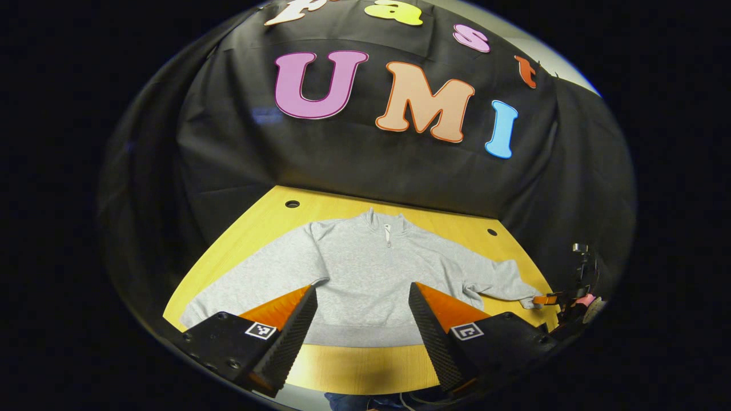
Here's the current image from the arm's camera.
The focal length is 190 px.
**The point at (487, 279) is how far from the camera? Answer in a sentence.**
The point at (487, 279) appears at a camera distance of 40.8 centimeters.

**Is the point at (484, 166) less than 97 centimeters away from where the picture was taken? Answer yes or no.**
yes

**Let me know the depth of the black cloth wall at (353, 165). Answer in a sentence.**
The photo places the black cloth wall at (353, 165) at a depth of 63.9 centimeters.

